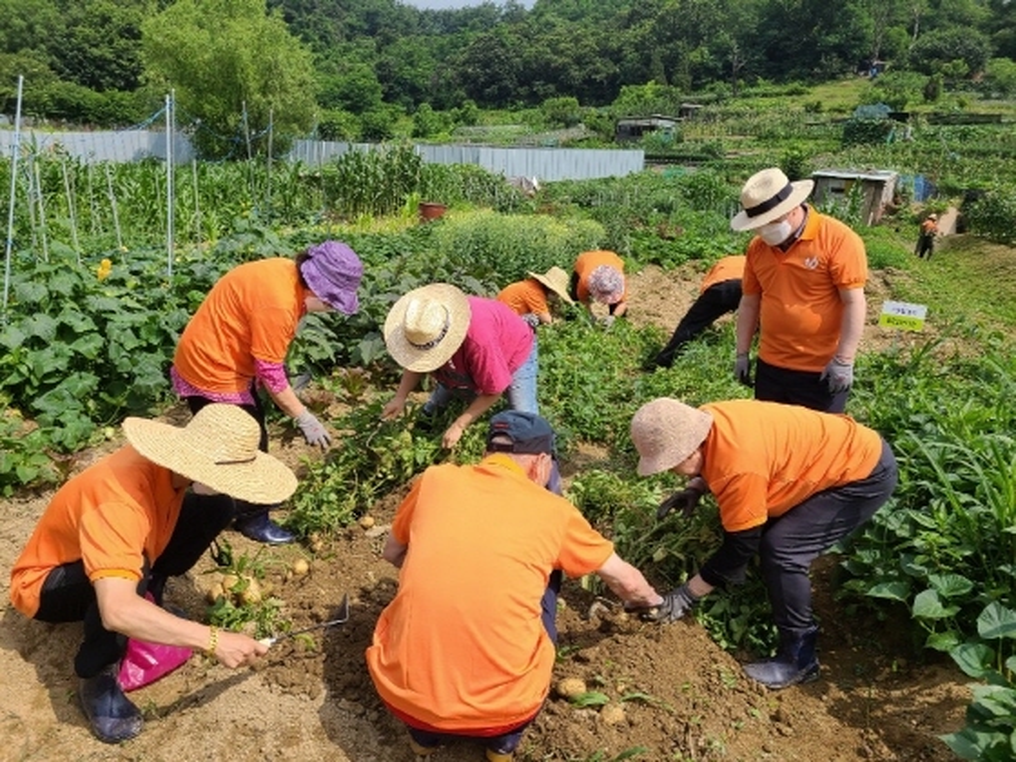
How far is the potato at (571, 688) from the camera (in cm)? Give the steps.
Endpoints: (555, 688), (586, 688)
Physical span ≈ 11.4 cm
Span in the image = 586 - 555 = 31 px
Focal length ≈ 720 px
Distance from the camera = focal length * physical span / span in the image = 720 * 11.4 / 31 = 264.8 cm
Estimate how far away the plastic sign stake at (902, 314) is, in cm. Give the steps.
Endpoints: (880, 312), (925, 319)
Physical span ≈ 31.7 cm
Span in the image = sqrt((925 - 880)^2 + (319 - 312)^2) = 46 px
Distance from the camera = focal length * physical span / span in the image = 720 * 31.7 / 46 = 496.2 cm
